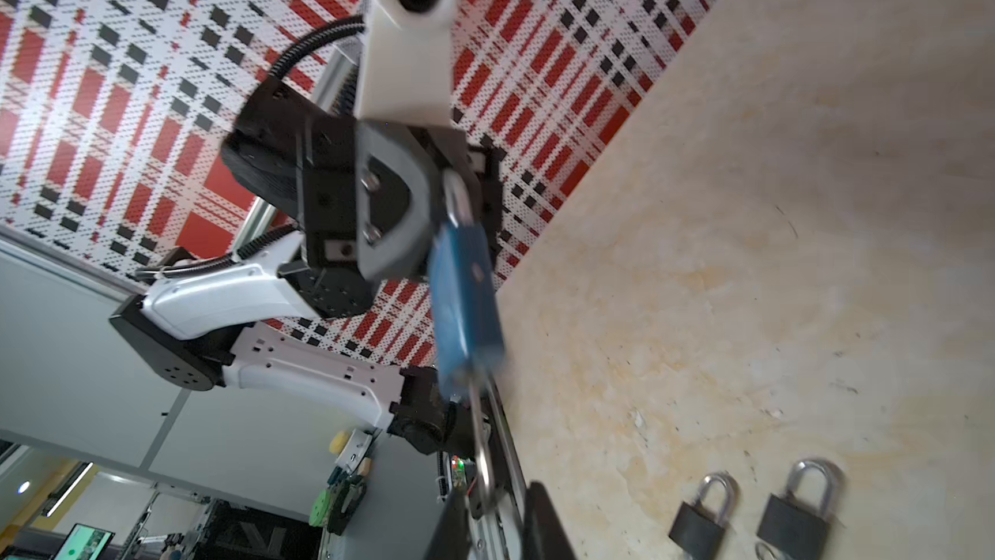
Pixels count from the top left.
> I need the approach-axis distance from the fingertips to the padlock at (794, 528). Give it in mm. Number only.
90
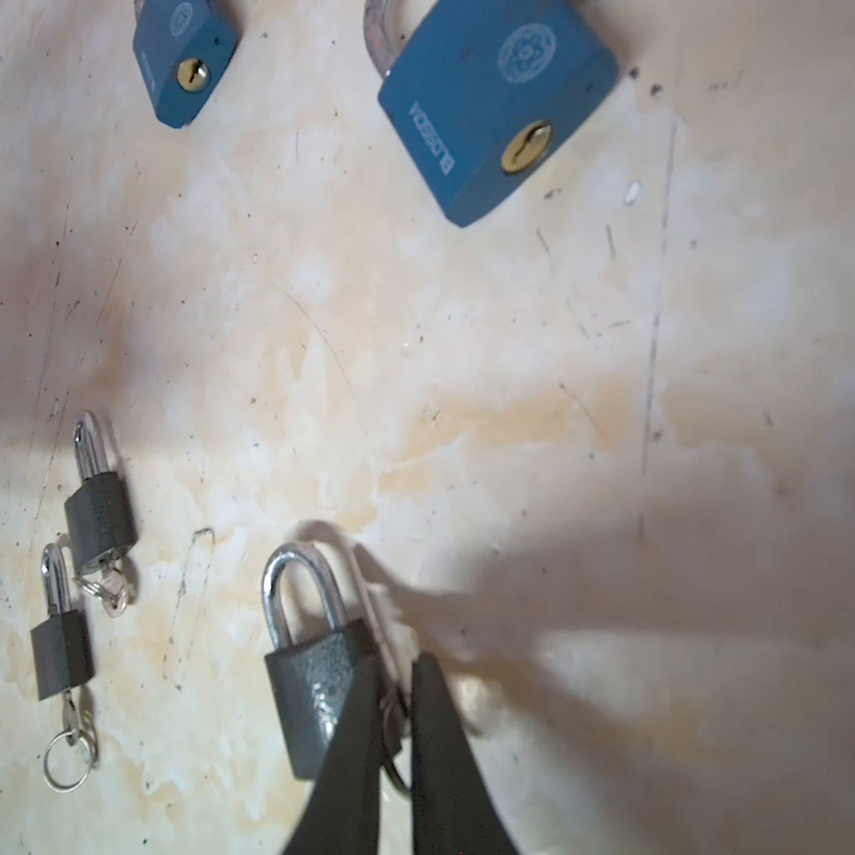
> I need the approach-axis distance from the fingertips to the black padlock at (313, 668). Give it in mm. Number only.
16
